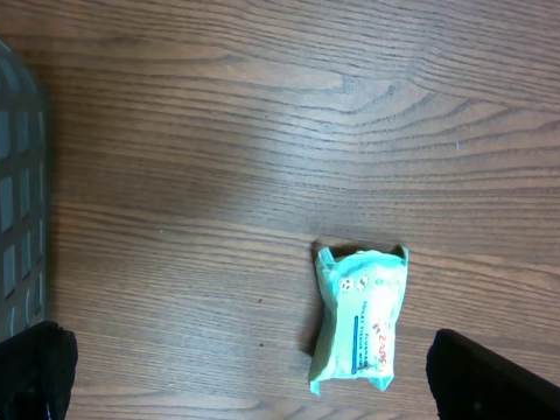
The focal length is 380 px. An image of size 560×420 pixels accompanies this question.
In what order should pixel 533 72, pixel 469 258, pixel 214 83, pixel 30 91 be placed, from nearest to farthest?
1. pixel 30 91
2. pixel 214 83
3. pixel 533 72
4. pixel 469 258

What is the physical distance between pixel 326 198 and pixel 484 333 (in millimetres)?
194

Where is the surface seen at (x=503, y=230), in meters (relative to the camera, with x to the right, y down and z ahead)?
(0.182, 0.017, 0.325)

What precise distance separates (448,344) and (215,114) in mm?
224

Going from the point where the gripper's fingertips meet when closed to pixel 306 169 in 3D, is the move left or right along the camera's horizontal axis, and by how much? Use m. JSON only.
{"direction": "right", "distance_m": 0.028}

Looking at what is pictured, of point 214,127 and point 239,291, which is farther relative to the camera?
point 239,291

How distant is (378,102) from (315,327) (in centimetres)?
18.9

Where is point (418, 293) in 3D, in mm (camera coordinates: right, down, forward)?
(116, 71, 331)

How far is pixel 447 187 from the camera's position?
0.309 metres

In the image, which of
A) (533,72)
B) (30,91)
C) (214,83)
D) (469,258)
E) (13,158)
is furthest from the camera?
(469,258)

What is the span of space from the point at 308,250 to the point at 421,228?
0.093m

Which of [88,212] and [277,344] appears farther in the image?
[277,344]

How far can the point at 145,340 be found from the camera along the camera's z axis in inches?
12.24

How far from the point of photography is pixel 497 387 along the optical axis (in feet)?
0.241

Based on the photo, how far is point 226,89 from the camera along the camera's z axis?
10.55 inches

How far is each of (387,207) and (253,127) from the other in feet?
0.402

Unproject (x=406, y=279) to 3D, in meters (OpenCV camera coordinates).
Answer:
(0.099, 0.055, 0.308)

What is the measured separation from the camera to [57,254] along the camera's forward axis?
0.926ft

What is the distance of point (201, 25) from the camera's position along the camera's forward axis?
0.837ft

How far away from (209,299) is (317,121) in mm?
165

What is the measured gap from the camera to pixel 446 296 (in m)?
0.335

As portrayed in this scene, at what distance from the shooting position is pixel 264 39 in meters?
0.263

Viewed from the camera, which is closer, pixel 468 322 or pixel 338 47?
pixel 338 47

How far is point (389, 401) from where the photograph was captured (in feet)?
1.173

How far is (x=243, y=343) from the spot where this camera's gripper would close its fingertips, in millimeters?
243

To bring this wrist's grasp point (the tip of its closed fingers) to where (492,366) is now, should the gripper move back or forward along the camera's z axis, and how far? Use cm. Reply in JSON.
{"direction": "back", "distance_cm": 1.9}

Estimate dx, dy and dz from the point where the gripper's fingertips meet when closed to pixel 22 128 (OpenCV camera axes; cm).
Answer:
(-13.9, -8.1, 11.1)
